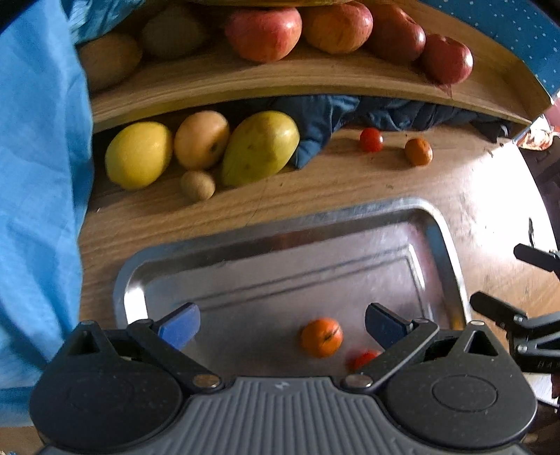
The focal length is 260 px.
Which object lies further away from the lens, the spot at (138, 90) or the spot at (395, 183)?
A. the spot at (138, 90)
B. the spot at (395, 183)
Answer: B. the spot at (395, 183)
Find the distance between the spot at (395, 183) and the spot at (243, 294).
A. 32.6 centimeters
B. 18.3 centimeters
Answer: B. 18.3 centimeters
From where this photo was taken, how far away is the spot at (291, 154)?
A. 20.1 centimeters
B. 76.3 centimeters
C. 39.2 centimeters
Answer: A. 20.1 centimeters
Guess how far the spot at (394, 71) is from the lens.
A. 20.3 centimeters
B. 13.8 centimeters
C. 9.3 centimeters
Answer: A. 20.3 centimeters
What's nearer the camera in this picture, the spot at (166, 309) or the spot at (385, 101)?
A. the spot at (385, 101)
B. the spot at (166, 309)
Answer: B. the spot at (166, 309)
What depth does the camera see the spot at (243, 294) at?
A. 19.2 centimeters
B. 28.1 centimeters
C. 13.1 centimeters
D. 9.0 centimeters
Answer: A. 19.2 centimeters
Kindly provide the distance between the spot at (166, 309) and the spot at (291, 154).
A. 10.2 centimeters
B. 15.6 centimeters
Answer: B. 15.6 centimeters
